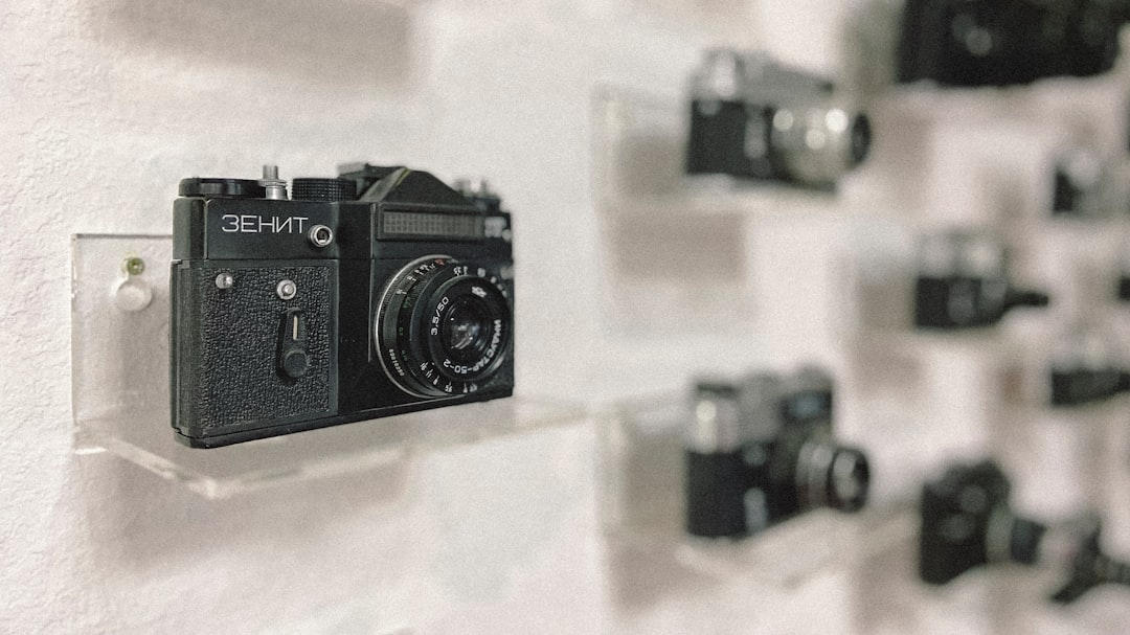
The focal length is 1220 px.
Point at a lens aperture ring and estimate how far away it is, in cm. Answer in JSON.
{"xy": [444, 326], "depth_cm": 39.5}
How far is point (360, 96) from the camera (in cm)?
46.4
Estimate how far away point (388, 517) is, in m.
0.479
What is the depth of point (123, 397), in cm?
40.7
